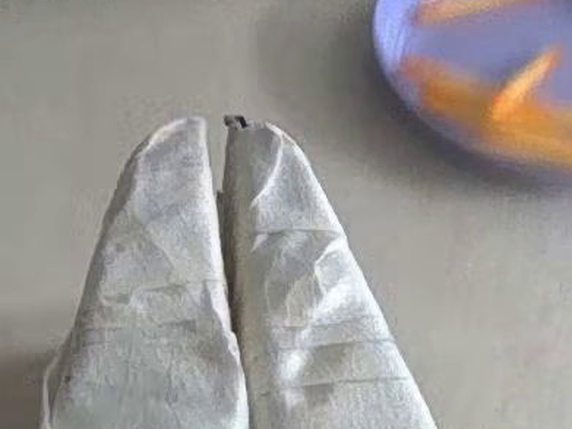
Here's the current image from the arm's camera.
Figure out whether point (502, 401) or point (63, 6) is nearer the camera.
Point (502, 401)

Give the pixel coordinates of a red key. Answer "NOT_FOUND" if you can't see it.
NOT_FOUND

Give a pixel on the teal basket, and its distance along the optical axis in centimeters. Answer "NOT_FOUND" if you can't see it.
NOT_FOUND

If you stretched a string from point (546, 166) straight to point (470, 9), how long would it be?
About 13.6 cm

